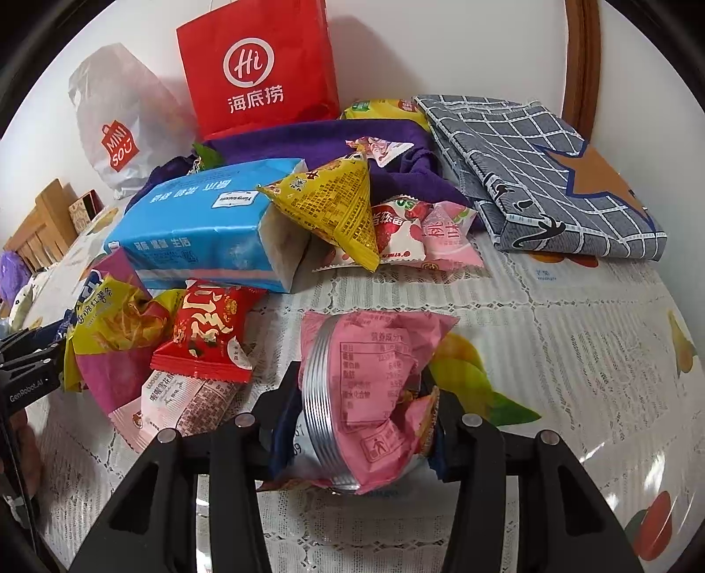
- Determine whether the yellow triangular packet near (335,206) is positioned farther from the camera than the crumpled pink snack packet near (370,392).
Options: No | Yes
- Yes
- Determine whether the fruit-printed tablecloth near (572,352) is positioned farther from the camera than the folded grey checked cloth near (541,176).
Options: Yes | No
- No
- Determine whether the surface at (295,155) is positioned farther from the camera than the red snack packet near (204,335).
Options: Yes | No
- Yes
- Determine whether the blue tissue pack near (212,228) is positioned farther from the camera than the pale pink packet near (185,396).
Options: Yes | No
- Yes
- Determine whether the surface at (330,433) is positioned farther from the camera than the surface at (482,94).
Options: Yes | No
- No
